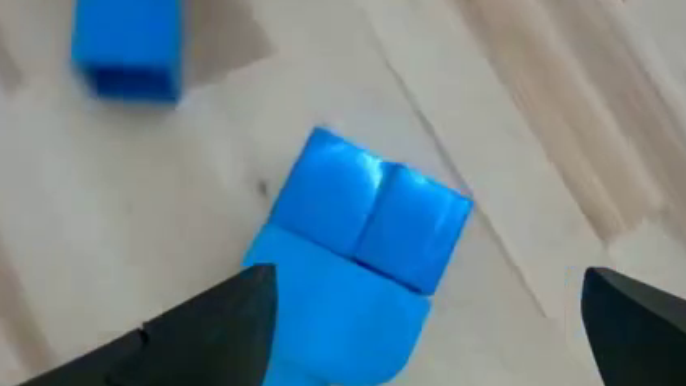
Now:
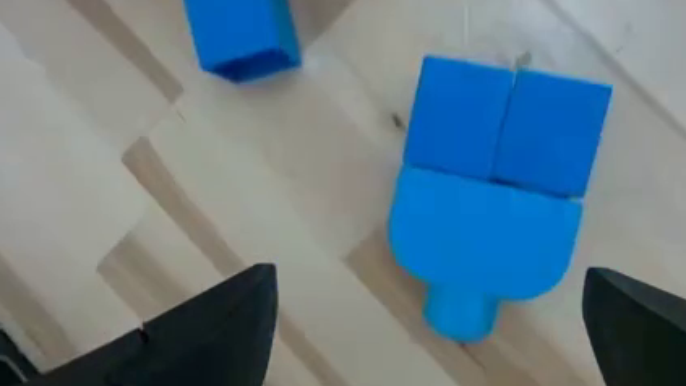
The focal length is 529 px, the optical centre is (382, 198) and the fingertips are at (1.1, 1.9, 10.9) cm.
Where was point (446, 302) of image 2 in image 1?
[277, 379]
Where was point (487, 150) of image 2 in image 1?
[355, 229]
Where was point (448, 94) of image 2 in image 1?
[331, 170]
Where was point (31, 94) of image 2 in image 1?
out of view
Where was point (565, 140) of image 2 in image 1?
[427, 237]
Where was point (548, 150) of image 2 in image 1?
[411, 243]
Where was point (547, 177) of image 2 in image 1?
[405, 269]
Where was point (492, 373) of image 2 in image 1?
out of view
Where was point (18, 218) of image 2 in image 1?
out of view
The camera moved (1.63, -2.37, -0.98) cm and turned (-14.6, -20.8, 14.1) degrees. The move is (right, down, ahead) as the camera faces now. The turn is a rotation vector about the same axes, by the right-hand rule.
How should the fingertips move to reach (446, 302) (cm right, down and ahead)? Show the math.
Match in image 1: (277, 379)
Lens distortion: small
Corrected for the turn = (277, 379) rotated by (14.6, 20.8, -14.1) degrees = (500, 234)
Disparity in y = 234 - 302 = -68 px
Pixels from centre = 234 - 198 = 36 px
Depth = (focal length × move down - pixels from centre × move ahead) / disparity = (529 × (-2.37) - 36 × (-0.98)) / (-68) = (-1253.73 - (-35.28)) / (-68) = -1218.45 / (-68) = 17.9 cm
Right of the camera = (x - centre x) × depth / focal length = (446 - 382) × 17.9 / 529 = 2.2 cm
Down from the camera = (y - centre y) × depth / focal length = (302 - 198) × 17.9 / 529 = 3.5 cm
Offset = (right, down, depth) - fingertips = (2.2, 3.5, 17.9) - (1.1, 1.9, 10.9) = (1.1, 1.6, 7.0) cm
Is that point where the fingertips would close? no
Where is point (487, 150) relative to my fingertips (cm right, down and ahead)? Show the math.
Match in image 1: (355, 229)
Lens distortion: small
Corrected for the turn = (355, 229) rotated by (14.6, 20.8, -14.1) degrees = (545, 72)
Disparity in y = 72 - 150 = -78 px
Pixels from centre = 72 - 198 = -126 px
Depth = (focal length × move down - pixels from centre × move ahead) / disparity = (529 × (-2.37) - (-126) × (-0.98)) / (-78) = (-1253.73 - 123.48) / (-78) = -1377.21 / (-78) = 17.7 cm
Right of the camera = (x - centre x) × depth / focal length = (487 - 382) × 17.7 / 529 = 3.5 cm
Down from the camera = (y - centre y) × depth / focal length = (150 - 198) × 17.7 / 529 = -1.6 cm
Offset = (right, down, depth) - fingertips = (3.5, -1.6, 17.7) - (1.1, 1.9, 10.9) = (2.4, -3.5, 6.8) cm
Is that point where the fingertips would close? no
